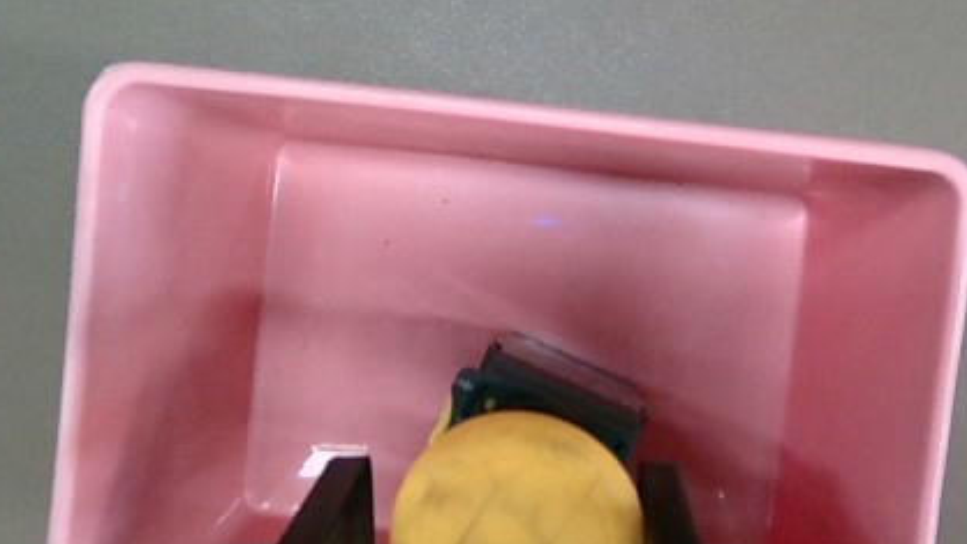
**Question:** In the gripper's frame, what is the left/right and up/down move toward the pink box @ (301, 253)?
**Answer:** To line the gripper up with the pink box @ (301, 253) in its own frame, it should move 5.1 cm to the left and 3.8 cm up.

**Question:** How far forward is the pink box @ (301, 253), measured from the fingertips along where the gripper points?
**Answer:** About 5.1 cm, forward only.

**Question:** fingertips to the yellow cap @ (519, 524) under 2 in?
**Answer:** Yes

